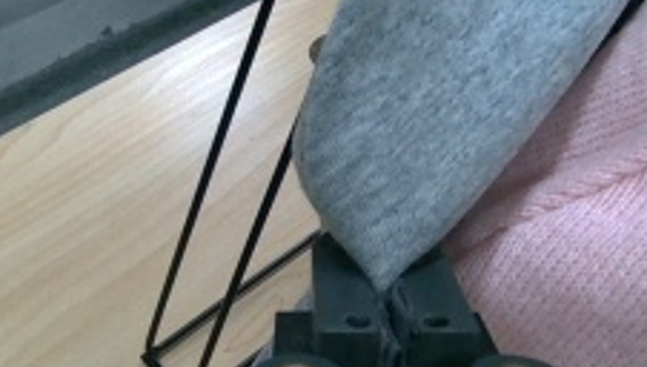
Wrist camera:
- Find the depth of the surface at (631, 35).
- Approximately 0.118 metres
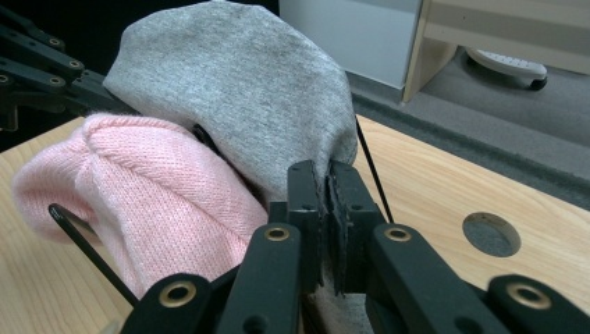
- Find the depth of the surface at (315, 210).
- Approximately 0.078 metres
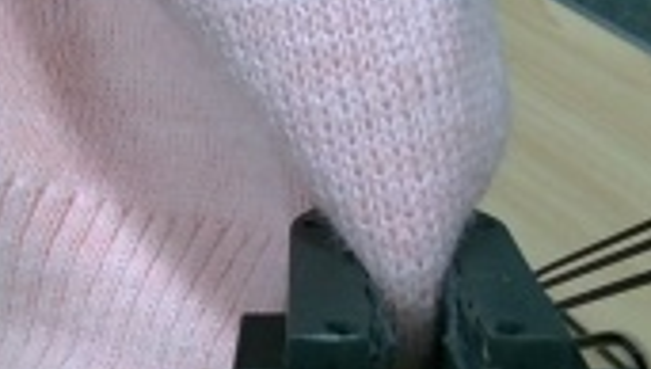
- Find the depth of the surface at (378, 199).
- Approximately 0.088 metres
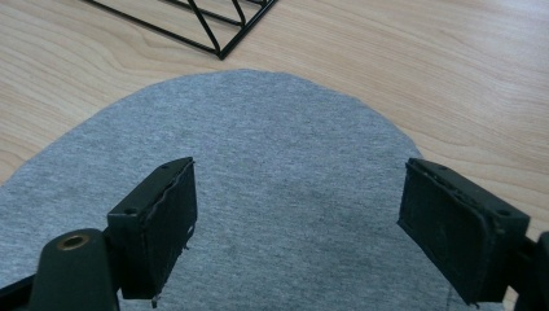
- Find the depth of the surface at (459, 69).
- Approximately 0.190 metres
